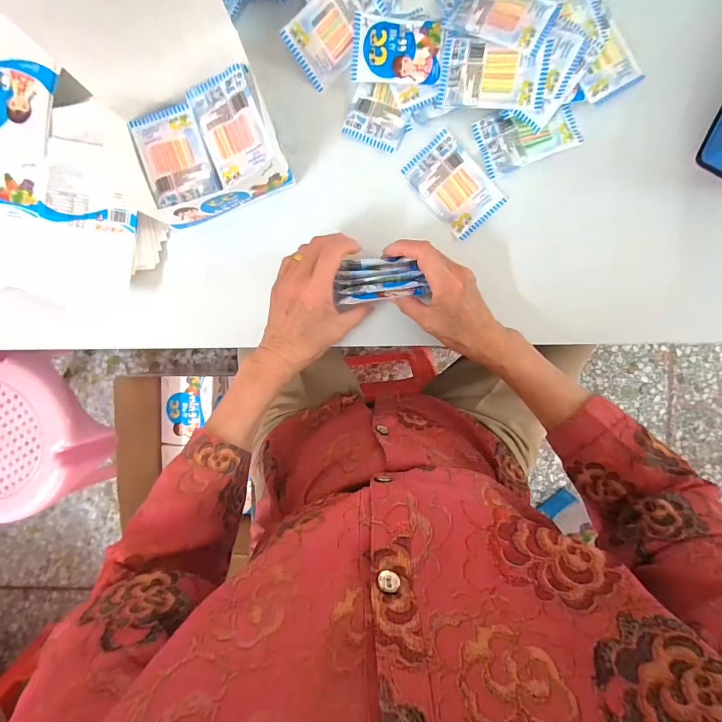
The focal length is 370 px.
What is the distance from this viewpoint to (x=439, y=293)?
341mm

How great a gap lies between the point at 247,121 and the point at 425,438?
0.367 metres

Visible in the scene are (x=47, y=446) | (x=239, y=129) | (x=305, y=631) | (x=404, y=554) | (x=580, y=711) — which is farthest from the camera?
(x=47, y=446)

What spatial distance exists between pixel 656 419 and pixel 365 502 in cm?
120.9

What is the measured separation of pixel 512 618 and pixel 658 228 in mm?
519

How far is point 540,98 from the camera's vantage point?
0.370m

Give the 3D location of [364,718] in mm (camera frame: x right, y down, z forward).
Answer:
(2, 168, 173)

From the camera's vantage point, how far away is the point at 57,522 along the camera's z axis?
1.134m

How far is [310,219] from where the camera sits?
422 mm

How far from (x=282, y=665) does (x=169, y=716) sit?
0.054m

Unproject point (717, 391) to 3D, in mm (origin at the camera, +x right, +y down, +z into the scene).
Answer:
(1069, 90, 1104)

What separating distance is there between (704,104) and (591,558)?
55.9 cm

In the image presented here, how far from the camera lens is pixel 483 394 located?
0.537m

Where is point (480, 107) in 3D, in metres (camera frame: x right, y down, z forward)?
(0.125, -0.264, 0.383)

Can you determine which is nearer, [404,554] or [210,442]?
[404,554]

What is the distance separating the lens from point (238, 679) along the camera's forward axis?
189 millimetres

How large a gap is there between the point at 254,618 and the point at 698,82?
0.726 meters

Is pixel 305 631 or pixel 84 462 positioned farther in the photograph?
pixel 84 462

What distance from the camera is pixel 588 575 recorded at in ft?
0.738

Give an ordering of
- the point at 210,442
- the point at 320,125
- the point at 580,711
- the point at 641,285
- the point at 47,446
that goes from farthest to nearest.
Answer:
the point at 47,446 > the point at 641,285 > the point at 320,125 > the point at 210,442 > the point at 580,711

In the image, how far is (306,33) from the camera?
15.10 inches

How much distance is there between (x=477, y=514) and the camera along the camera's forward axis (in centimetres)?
25.9

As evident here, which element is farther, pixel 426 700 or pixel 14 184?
pixel 14 184
